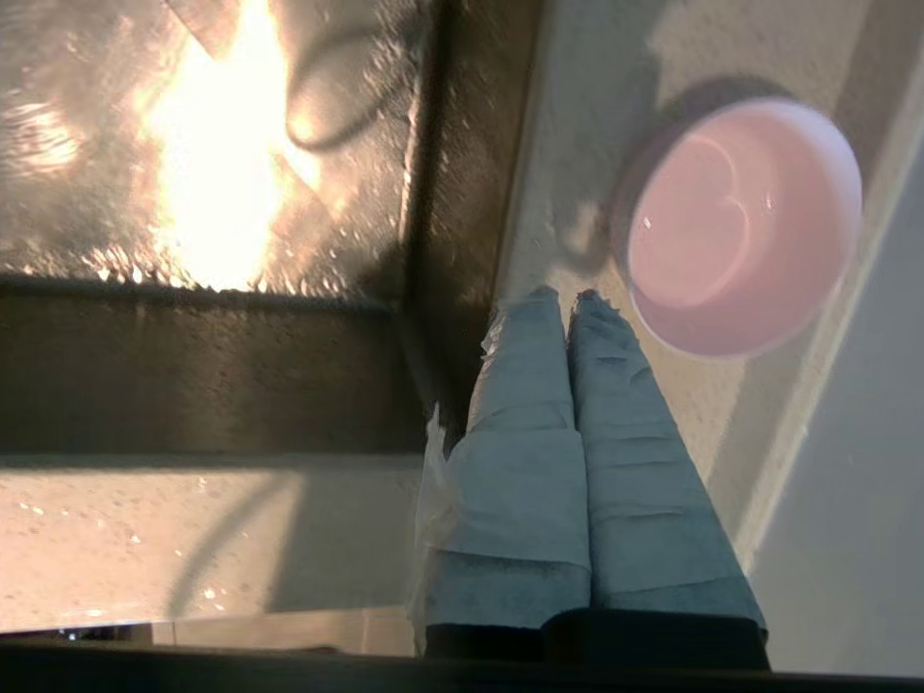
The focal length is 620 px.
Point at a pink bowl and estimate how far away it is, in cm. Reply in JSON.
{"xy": [733, 223], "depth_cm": 33.0}
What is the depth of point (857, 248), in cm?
31.6
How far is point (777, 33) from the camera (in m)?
0.29
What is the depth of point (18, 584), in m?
0.31
